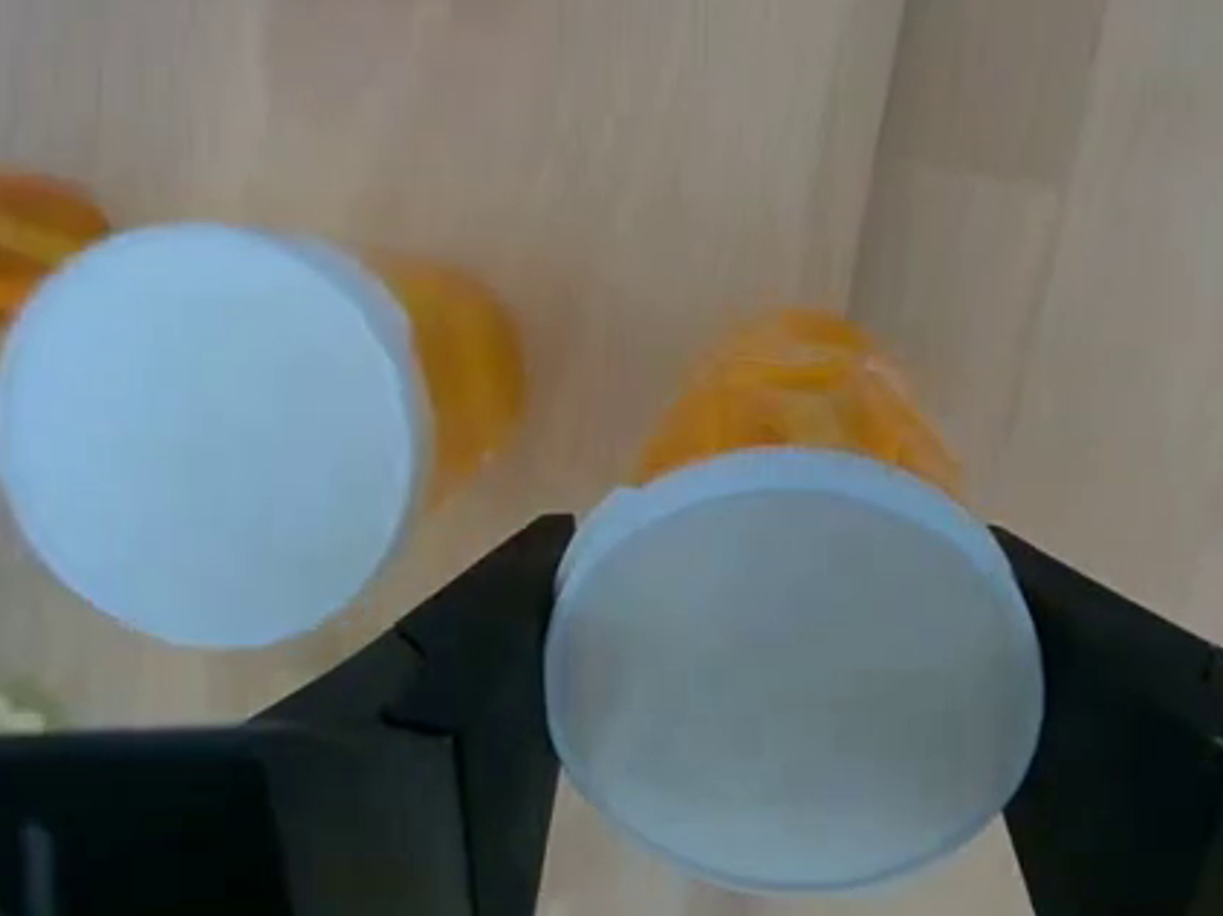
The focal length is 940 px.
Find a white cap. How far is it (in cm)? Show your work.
Pixel: (793, 657)
Opposite edges: (547, 670), (1039, 670)
Span in pixels = 1039 - 547 = 492 px
Real span ~ 4.1 cm
Depth = focal length * real span / span in pixels = 940 * 4.1 / 492 = 7.8 cm
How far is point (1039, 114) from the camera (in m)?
0.196
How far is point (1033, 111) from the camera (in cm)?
19.6
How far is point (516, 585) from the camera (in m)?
0.085
